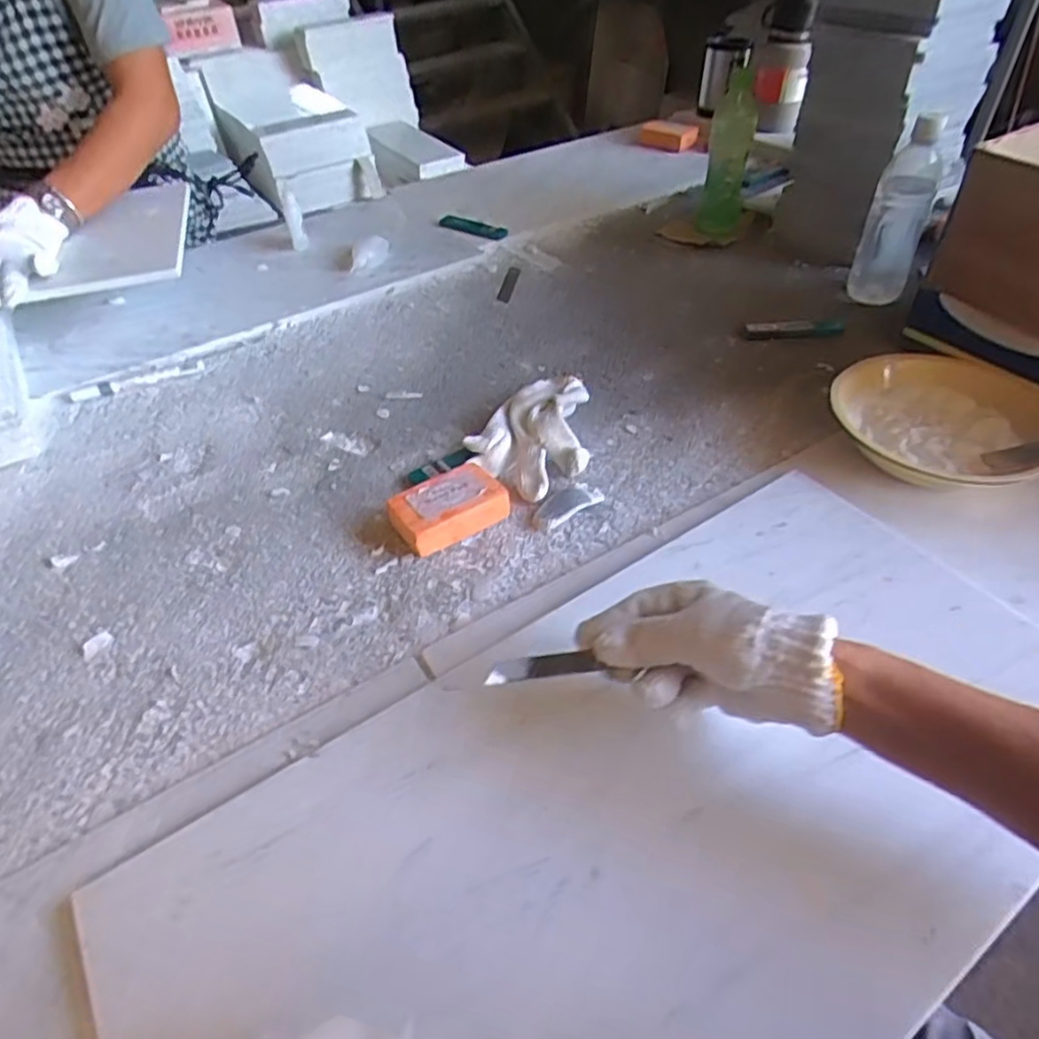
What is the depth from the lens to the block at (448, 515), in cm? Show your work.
Opposite edges: (397, 532), (503, 485)
Actual span across the view ≈ 10.2 cm
Span in the image = √((503 - 397)² + (532 - 485)²) = 116 px
Focal length ≈ 690 px
Distance from the camera = focal length · actual span / span in the image = 690 · 10.2 / 116 = 60.7 cm
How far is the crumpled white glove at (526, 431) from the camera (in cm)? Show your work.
Opposite edges: (482, 469), (581, 380)
Actual span across the view ≈ 13.1 cm
Span in the image = √((581 - 482)² + (469 - 380)²) = 133 px
Distance from the camera = focal length · actual span / span in the image = 690 · 13.1 / 133 = 68.0 cm
